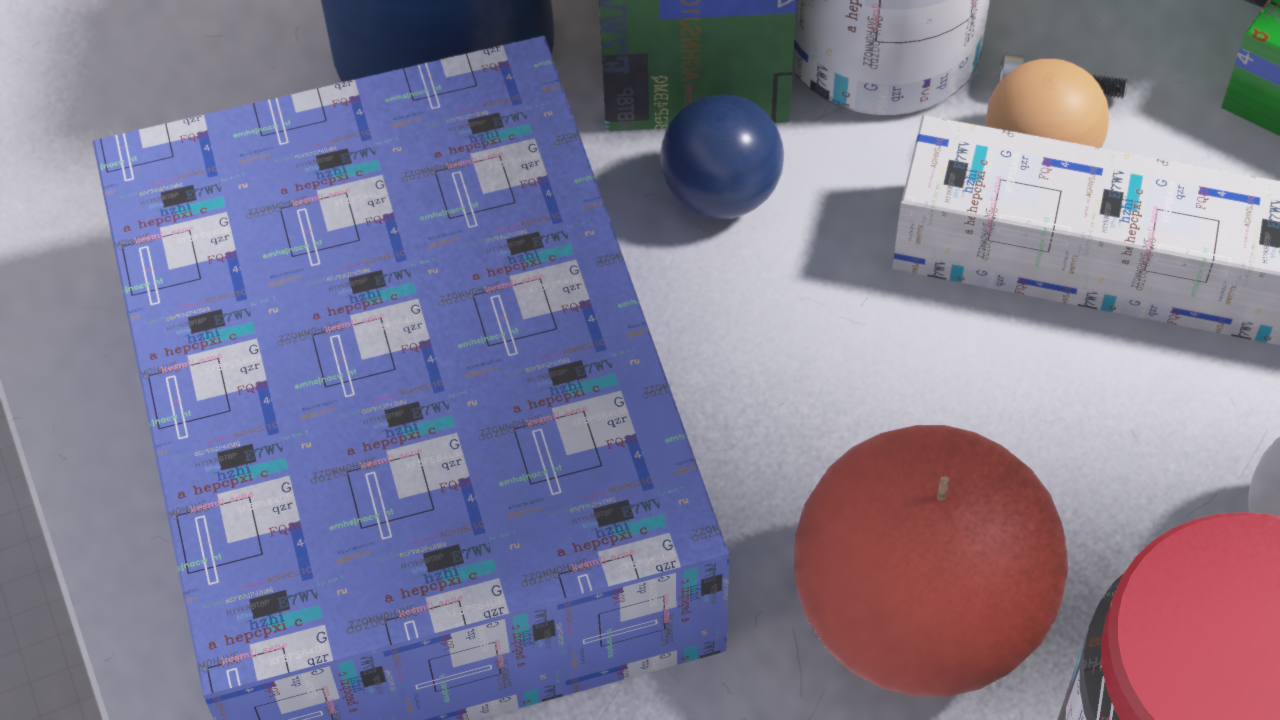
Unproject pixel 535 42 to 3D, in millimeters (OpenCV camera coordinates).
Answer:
(-35, -107, 744)

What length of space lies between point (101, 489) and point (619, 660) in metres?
0.186

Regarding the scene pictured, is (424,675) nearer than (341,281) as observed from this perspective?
Yes

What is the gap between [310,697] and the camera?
63.5 cm

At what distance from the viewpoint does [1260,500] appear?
2.220 feet

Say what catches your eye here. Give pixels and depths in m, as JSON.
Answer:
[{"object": "ball", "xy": [722, 156], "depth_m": 0.751}]

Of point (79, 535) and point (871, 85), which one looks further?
point (871, 85)

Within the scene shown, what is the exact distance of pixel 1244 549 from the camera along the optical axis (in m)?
0.549

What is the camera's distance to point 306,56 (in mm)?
830

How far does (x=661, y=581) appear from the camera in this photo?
639 millimetres

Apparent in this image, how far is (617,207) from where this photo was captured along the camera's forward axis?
78.8 cm

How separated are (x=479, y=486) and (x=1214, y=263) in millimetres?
255

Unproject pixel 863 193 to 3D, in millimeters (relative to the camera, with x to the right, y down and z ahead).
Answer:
(80, -60, 789)

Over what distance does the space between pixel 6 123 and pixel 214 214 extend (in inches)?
5.93

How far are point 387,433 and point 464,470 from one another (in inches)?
1.06

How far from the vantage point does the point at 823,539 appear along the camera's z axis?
0.644 meters

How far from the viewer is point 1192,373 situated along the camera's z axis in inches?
29.33

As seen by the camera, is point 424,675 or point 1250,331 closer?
point 424,675
